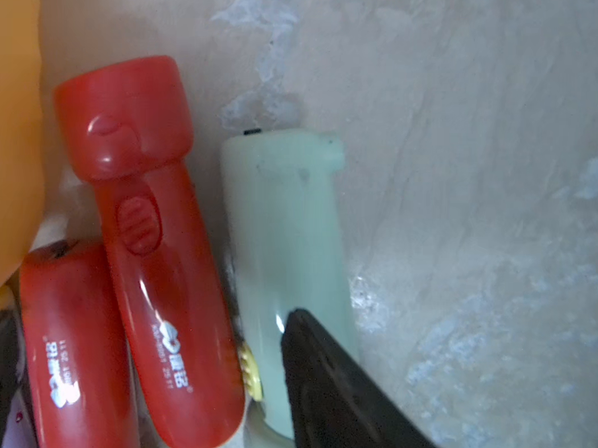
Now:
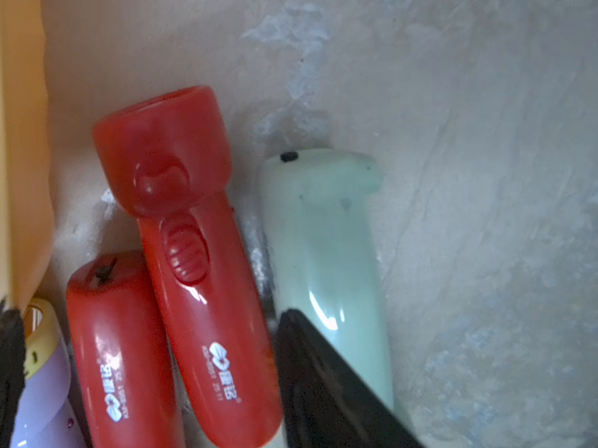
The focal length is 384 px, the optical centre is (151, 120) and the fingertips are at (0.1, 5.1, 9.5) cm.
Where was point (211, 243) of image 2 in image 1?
[166, 214]
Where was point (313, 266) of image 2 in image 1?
[269, 242]
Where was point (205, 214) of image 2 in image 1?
[160, 183]
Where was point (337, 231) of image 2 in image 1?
[295, 205]
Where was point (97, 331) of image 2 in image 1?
[45, 305]
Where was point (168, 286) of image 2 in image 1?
[120, 257]
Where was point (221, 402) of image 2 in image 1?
[172, 391]
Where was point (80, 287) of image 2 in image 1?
[34, 259]
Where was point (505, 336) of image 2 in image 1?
[494, 346]
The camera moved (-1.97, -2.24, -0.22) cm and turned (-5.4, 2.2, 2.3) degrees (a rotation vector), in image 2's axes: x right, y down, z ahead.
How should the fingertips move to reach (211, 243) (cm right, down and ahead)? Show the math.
Match in image 1: (166, 214)
Lens distortion: small
Corrected for the turn = (166, 214) rotated by (5.4, -2.2, -2.3) degrees = (154, 176)
Shift in y = 176 − 243 = -67 px
Pixels from centre = 176 − 120 = 56 px
Depth = (focal length × move down − pixels from centre × move ahead) ÷ shift = (384 × (-2.24) − 56 × (-0.22)) ÷ (-67) = (-860.16 − (-12.32)) ÷ (-67) = -847.84 ÷ (-67) = 12.7 cm
Right of the camera ≈ 2.0 cm
Down from the camera ≈ 3.8 cm
Offset = (right, down, depth) − fingertips = (2.0, 3.8, 12.7) − (0.1, 5.1, 9.5) = (1.9, -1.3, 3.2) cm
Between the fingers? no
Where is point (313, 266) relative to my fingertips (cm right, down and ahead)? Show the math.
Match in image 1: (269, 242)
Lens distortion: small
Corrected for the turn = (269, 242) rotated by (5.4, -2.2, -2.3) degrees = (254, 198)
Shift in y = 198 − 266 = -68 px
Pixels from centre = 198 − 120 = 78 px
Depth = (focal length × move down − pixels from centre × move ahead) ÷ shift = (384 × (-2.24) − 78 × (-0.22)) ÷ (-68) = (-860.16 − (-17.16)) ÷ (-68) = -843 ÷ (-68) = 12.4 cm
Right of the camera ≈ 5.2 cm
Down from the camera ≈ 4.4 cm
Offset = (right, down, depth) − fingertips = (5.2, 4.4, 12.4) − (0.1, 5.1, 9.5) = (5.1, -0.7, 2.9) cm
Between the fingers? no
